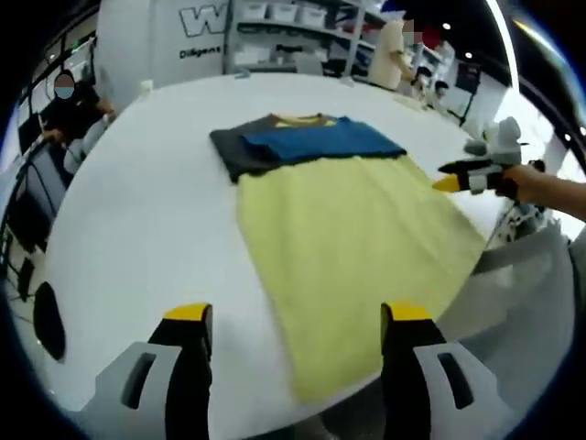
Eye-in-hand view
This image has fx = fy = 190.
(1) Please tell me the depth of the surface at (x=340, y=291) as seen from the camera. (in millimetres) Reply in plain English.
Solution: The camera sees the surface at (x=340, y=291) at a depth of 162 millimetres.
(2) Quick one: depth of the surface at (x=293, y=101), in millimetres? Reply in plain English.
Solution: In camera coordinates, the surface at (x=293, y=101) has a depth of 488 millimetres.
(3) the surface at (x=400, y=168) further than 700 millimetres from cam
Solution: no
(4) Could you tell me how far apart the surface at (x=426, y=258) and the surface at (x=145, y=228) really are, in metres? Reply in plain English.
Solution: As the crow flies, the surface at (x=426, y=258) to the surface at (x=145, y=228) is 0.33 metres.
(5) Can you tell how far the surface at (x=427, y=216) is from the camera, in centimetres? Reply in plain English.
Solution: From the lens, the surface at (x=427, y=216) is about 24 centimetres away.
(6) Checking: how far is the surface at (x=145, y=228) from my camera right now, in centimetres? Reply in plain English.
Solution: The camera is separated from the surface at (x=145, y=228) by 17 centimetres.
